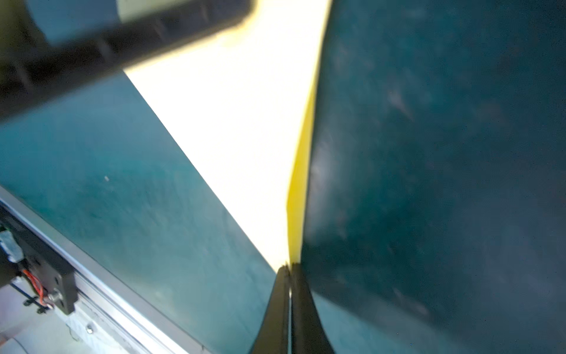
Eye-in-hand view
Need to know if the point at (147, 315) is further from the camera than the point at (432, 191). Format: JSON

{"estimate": true}

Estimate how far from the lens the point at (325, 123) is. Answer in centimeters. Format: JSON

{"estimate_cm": 7.6}

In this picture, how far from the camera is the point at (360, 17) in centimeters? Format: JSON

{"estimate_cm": 6.3}

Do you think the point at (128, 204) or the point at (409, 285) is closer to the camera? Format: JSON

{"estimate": "point at (409, 285)"}

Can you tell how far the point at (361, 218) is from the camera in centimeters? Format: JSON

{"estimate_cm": 8.1}

